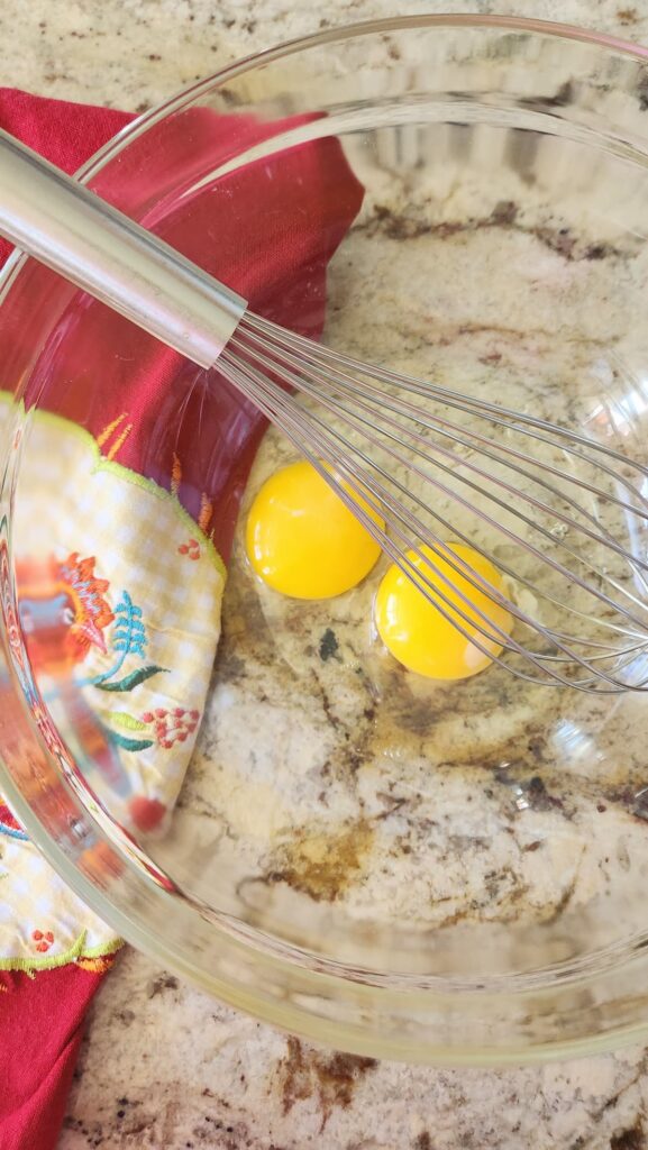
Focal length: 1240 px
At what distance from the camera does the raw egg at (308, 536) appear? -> 0.365 m
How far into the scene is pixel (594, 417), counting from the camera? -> 0.381 m
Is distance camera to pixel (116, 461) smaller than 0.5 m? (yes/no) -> Yes
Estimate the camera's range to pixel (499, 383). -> 0.378 m
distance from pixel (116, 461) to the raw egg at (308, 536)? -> 0.060 m
